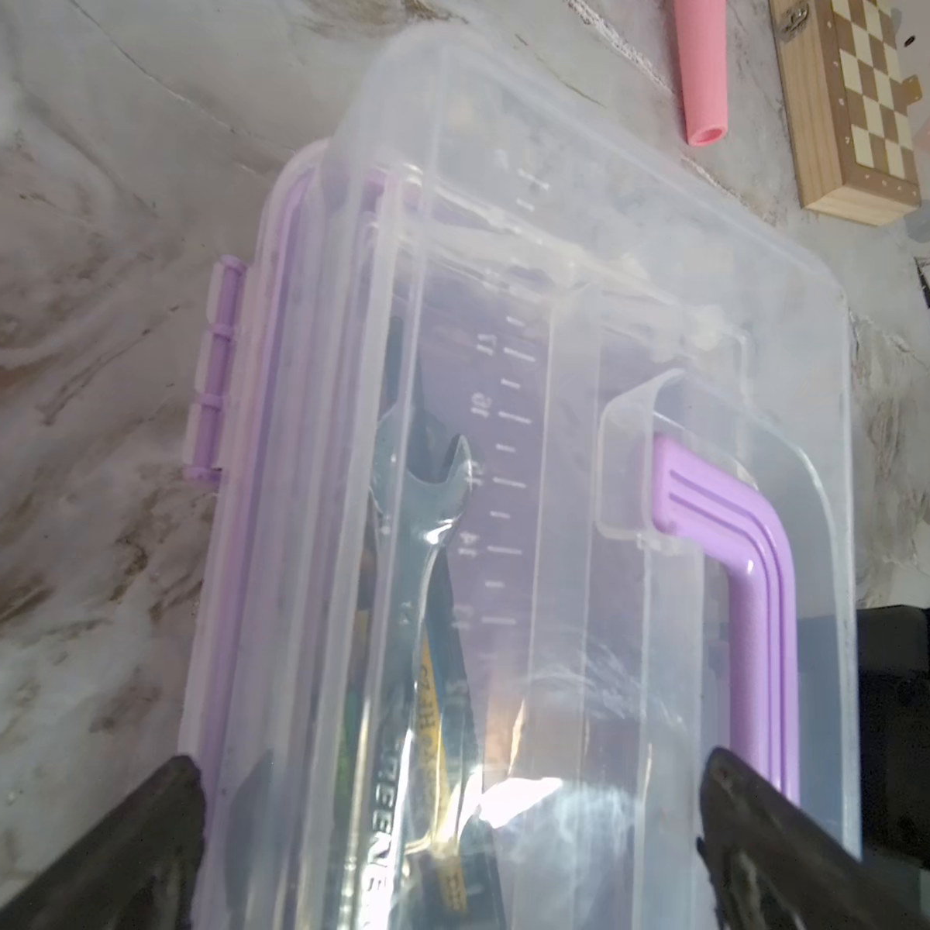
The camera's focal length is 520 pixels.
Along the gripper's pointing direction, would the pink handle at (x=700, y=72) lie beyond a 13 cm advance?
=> Yes.
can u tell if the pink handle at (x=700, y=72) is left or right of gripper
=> Right.
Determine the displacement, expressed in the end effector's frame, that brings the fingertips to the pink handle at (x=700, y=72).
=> 14.5 cm right; 15.2 cm up; 31.1 cm forward.
